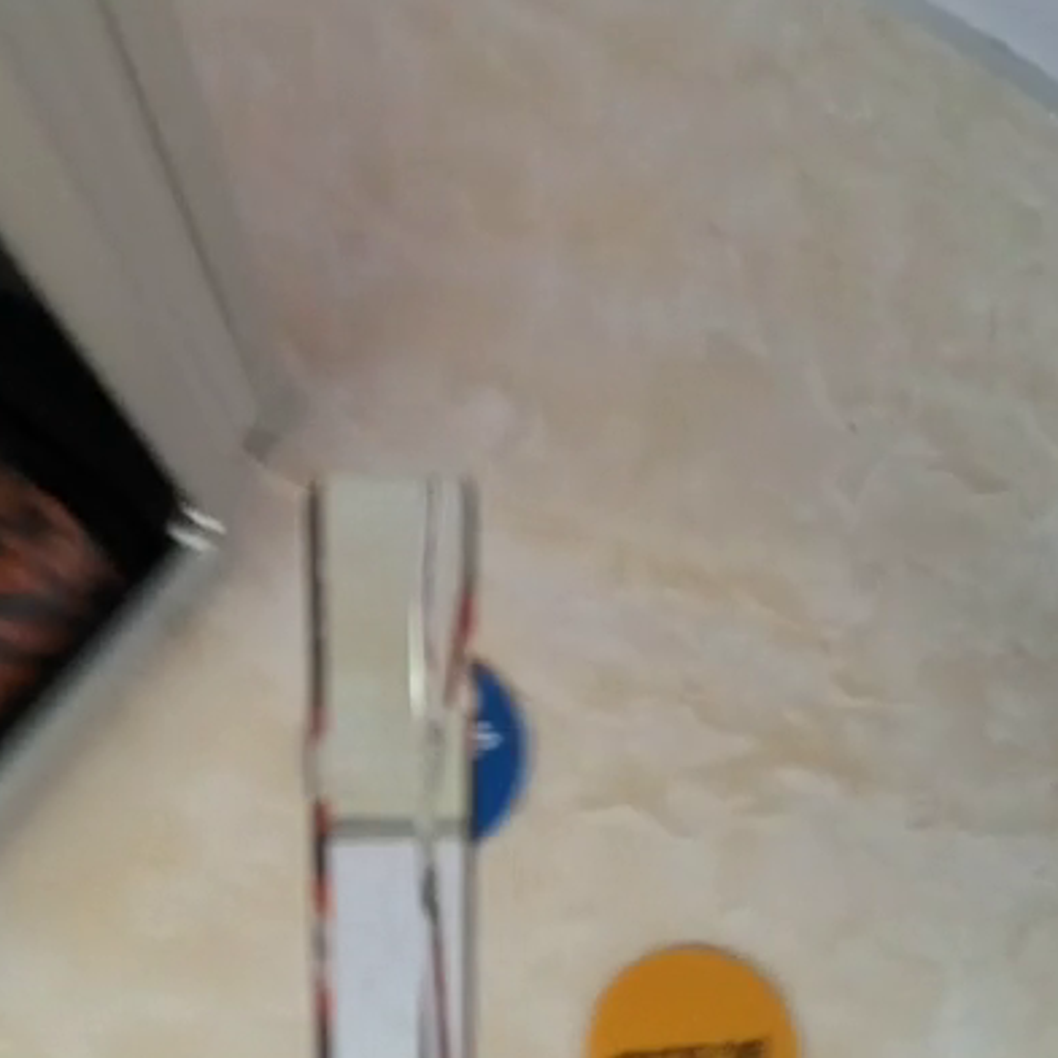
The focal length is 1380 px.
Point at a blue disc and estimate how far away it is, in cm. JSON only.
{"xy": [503, 748], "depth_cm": 30.8}
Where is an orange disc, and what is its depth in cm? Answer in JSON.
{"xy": [689, 1045], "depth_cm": 28.4}
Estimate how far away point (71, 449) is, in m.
0.286
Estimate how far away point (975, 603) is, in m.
0.331
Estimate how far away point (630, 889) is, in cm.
29.8
